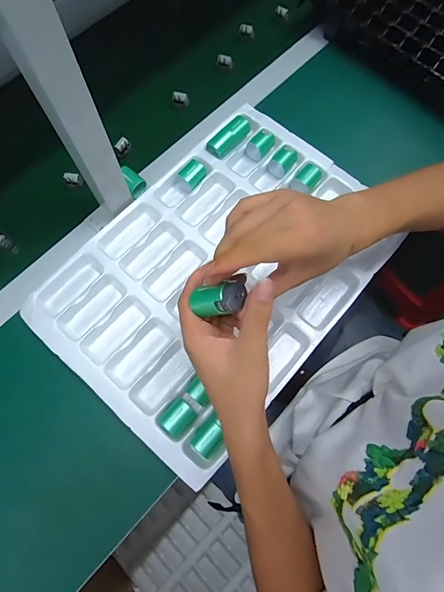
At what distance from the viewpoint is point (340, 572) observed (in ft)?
0.962

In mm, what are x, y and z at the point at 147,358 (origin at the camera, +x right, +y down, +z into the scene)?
(-94, 79, 440)

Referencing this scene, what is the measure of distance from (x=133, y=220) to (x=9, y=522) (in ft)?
1.282

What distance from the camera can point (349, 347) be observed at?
58.5 centimetres

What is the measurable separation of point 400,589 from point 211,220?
16.56 inches

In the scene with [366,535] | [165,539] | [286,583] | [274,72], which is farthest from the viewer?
[165,539]

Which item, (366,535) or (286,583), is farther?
(286,583)

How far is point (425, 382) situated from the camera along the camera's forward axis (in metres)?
0.359

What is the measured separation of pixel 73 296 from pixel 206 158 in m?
0.274

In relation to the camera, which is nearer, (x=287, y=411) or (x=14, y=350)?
(x=14, y=350)

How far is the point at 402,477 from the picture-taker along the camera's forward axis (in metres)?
0.279

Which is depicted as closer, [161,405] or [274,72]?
[161,405]

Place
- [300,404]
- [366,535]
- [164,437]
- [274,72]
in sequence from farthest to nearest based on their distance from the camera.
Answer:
1. [274,72]
2. [300,404]
3. [164,437]
4. [366,535]

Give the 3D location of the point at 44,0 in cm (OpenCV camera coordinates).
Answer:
(-12.8, -21.3, 25.1)

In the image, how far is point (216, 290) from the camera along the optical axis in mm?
314

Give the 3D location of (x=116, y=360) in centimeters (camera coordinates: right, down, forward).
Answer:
(-13.2, 8.1, 43.5)

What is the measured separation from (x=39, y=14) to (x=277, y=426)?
0.557m

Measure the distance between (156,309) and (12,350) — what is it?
19.9 centimetres

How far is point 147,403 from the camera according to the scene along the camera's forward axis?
0.422 metres

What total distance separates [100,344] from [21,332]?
11.5 cm

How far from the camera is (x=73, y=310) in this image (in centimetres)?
44.9

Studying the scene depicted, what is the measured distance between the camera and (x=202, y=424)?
1.336ft

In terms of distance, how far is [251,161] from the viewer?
0.531 meters
